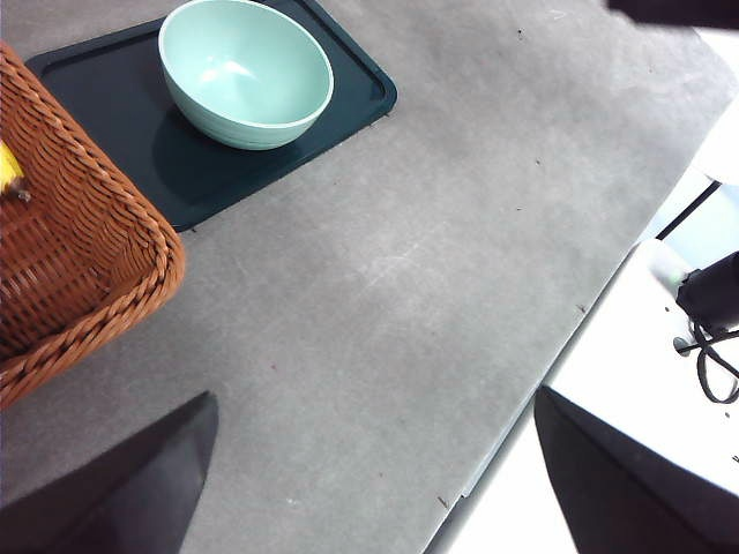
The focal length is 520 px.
Input: For a straight-on approach to the tray located at (x=106, y=80), what lateral and vertical repositioning does the gripper need first? No need to be exact. Write numbers in words.
Output: Left twenty centimetres, up seven centimetres
Input: Distance between end-effector fingertips and the wicker basket located at (x=90, y=259)? No need to be exact. Write numbers in words.
Output: Twenty-six centimetres
Input: how much further does the gripper need to advance to be level with the tray located at (x=106, y=80)
No need to be exact. Write numbers in words.
Output: Thirty-one centimetres
Input: lateral offset of the bowl located at (x=249, y=77) from the gripper fingers? No need to be exact. Write numbers in words.
Output: Left eleven centimetres
Input: In the wrist camera image, does the gripper need to move up or down to point straight at the bowl located at (x=249, y=77)?
Output: Up
Input: find the forward offset of the bowl located at (x=249, y=77) from the fingertips along the approach axis
No need to be exact. Write numbers in words.
Output: Thirty-five centimetres
